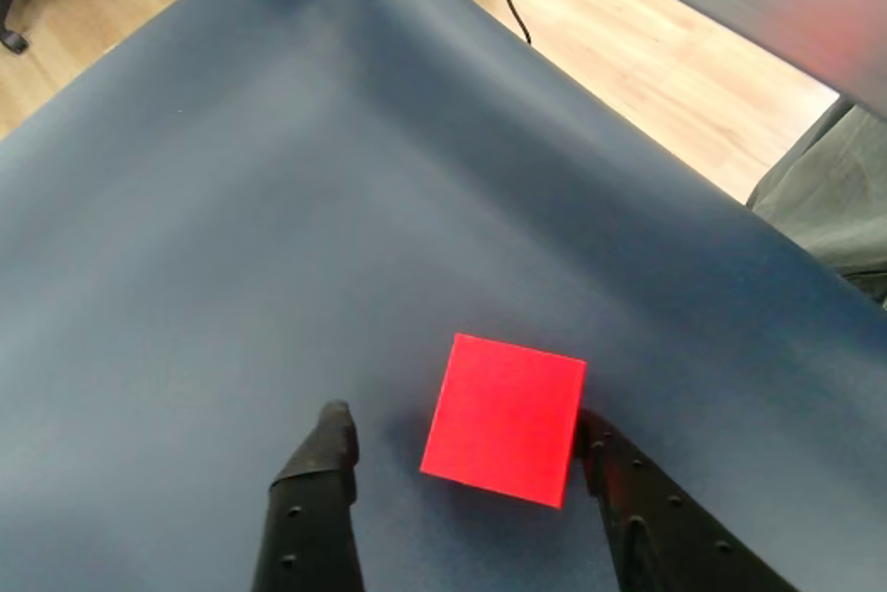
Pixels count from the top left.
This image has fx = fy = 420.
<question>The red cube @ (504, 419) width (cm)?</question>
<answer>Something like 3.9 centimetres.</answer>
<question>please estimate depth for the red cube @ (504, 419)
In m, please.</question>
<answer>Looks like 0.117 metres.</answer>
